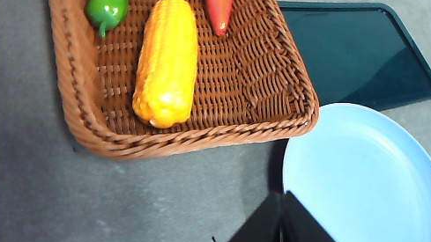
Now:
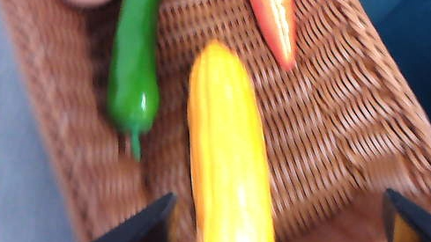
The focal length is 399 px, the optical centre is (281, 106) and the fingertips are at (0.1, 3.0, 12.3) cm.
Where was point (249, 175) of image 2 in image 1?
[185, 59]
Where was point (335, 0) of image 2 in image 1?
out of view
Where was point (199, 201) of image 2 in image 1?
[145, 67]
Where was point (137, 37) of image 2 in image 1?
out of view
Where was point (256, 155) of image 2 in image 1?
[193, 52]
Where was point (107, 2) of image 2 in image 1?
out of view
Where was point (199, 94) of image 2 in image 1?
[160, 13]
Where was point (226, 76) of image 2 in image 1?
[183, 8]
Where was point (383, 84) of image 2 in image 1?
[283, 47]
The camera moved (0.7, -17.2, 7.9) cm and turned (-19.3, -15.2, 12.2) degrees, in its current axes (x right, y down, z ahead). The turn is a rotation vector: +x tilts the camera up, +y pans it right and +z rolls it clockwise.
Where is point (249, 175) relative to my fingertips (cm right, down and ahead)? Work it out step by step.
In image 1: (185, 59)
Lens distortion: small
Without the rotation = (185, 59) rotated by (19.3, 15.2, -12.2) degrees = (266, -72)
Disparity in y = -72 - 175 = -247 px
Pixels from centre = -72 - 106 = -178 px
Depth = (focal length * move down - pixels from centre * move ahead) / disparity = (399 * (-17.2) - (-178) * 7.9) / (-247) = (-6862.8 - (-1406.2)) / (-247) = -5456.6 / (-247) = 22.1 cm
Right of the camera = (x - centre x) * depth / focal length = (249 - 281) * 22.1 / 399 = -1.8 cm
Down from the camera = (y - centre y) * depth / focal length = (175 - 106) * 22.1 / 399 = 3.8 cm
From the fingertips = (right, down, depth) - fingertips = (-1.8, 3.8, 22.1) - (0.1, 3.0, 12.3) = (-1.9, 0.8, 9.8) cm
Between the fingers? no
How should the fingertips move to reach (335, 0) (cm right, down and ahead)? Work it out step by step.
In image 1: out of view, so can't triangulate
Depth by eye ≈ 26.0 cm
Right of the camera = (x - centre x) * depth / focal length = (335 - 281) * 26.0 / 399 = 3.5 cm
Down from the camera = (y - centre y) * depth / focal length = (0 - 106) * 26.0 / 399 = -6.9 cm
From the fingertips = (right, down, depth) - fingertips = (3.5, -6.9, 26.0) - (0.1, 3.0, 12.3) = (3.4, -9.9, 13.7) cm
Between the fingers? no
